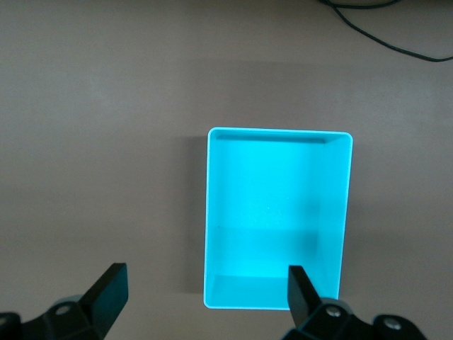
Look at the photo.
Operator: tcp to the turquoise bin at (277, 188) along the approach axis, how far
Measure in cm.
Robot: 40.0 cm
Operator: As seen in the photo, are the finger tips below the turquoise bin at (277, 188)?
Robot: Yes
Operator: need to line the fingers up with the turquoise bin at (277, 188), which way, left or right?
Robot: Right
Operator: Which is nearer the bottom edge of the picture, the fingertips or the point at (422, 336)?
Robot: The point at (422, 336)
